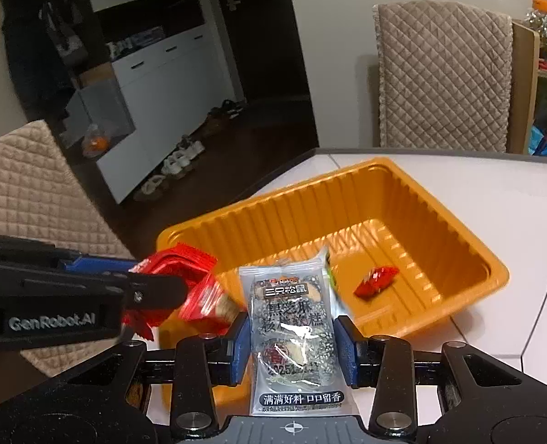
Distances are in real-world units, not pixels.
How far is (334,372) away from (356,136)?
55.08 inches

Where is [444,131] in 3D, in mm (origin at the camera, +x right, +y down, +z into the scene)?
(549, -300, 980)

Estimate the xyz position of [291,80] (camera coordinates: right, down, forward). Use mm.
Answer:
(147, -1250, 2842)

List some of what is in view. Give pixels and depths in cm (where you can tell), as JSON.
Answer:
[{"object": "clear cake packet", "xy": [291, 326]}, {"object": "small red candy", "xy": [377, 282], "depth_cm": 30.2}]

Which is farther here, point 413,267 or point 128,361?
point 413,267

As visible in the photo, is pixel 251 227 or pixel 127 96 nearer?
pixel 251 227

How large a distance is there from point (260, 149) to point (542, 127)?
1765mm

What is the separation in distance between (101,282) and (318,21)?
129.9cm

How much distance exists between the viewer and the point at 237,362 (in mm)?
94

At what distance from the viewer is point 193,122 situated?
8.616 ft

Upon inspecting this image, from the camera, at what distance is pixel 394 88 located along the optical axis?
0.97 m

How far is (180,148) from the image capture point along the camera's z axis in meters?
2.44

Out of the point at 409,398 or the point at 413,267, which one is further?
the point at 413,267

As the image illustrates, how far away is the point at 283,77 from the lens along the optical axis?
9.373 ft

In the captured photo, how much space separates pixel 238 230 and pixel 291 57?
2.73 meters

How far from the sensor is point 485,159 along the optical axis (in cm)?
45.1

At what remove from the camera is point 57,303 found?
9.2cm

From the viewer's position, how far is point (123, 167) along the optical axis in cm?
202.9
